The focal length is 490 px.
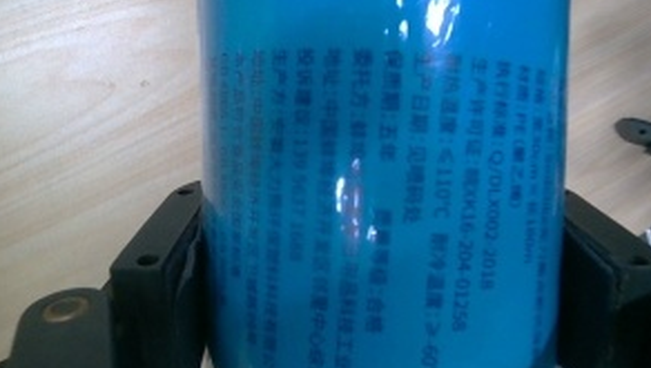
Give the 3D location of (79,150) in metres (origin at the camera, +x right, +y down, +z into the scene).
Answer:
(-0.115, -0.016, 0.225)

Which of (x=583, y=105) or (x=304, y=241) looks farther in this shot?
(x=583, y=105)

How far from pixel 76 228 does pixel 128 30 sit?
0.319 feet

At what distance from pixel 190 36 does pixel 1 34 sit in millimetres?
81

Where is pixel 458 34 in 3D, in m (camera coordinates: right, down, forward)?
(0.017, -0.019, 0.061)

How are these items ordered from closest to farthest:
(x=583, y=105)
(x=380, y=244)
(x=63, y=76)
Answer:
(x=380, y=244) < (x=63, y=76) < (x=583, y=105)

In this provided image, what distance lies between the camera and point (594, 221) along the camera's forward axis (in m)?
0.083

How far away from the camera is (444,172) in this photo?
0.063 metres

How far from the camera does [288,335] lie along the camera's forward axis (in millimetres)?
67

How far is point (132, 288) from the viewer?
2.69 inches

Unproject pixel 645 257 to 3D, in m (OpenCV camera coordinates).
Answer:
(0.047, 0.011, 0.071)

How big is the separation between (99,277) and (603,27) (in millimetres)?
345

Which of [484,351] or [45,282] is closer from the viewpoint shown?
[484,351]

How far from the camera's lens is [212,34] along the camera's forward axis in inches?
2.84

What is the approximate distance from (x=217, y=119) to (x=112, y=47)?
18.0 cm

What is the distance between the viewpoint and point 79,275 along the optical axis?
0.762ft

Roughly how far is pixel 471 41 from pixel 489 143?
14mm

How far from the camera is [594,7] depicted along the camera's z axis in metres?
0.319

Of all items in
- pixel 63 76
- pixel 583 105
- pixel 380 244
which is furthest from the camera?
pixel 583 105

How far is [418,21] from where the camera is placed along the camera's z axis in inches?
2.37

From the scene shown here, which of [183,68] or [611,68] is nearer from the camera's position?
[183,68]

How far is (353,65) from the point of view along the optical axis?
61 millimetres
